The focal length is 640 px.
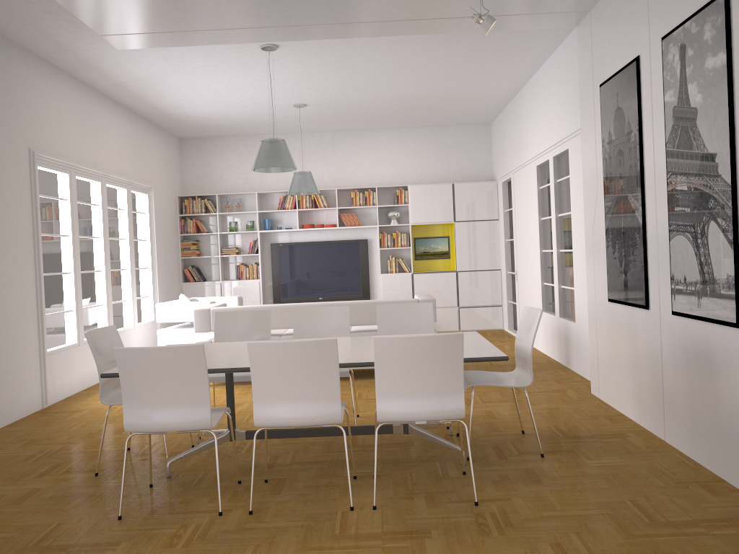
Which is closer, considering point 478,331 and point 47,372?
point 47,372

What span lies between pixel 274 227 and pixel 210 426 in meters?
7.73

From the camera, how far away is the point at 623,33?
15.5 ft

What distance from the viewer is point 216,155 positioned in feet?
36.3

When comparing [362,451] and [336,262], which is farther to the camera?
[336,262]

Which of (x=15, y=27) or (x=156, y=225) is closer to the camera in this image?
(x=15, y=27)

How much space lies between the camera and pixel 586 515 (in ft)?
10.5

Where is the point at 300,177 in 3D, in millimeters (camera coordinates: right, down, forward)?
(-957, -1202, 8884)

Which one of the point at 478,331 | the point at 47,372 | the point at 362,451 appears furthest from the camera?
the point at 478,331

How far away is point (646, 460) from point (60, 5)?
218 inches

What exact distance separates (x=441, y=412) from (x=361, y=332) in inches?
140

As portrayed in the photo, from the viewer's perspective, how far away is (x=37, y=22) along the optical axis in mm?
5555

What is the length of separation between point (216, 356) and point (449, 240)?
283 inches

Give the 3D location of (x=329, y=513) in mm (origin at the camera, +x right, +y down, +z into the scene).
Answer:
(-210, 1316, 3362)

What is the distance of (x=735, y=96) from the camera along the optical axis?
332 centimetres

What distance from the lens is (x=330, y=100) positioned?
29.0ft

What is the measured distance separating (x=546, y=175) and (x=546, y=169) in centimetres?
7

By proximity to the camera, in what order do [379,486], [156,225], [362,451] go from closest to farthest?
[379,486] < [362,451] < [156,225]

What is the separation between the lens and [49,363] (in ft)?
20.9

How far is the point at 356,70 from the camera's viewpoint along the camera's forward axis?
7.44 m

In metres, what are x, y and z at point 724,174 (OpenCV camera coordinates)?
(1.89, -0.47, 3.41)

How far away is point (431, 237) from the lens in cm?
1095

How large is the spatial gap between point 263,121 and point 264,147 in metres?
3.83
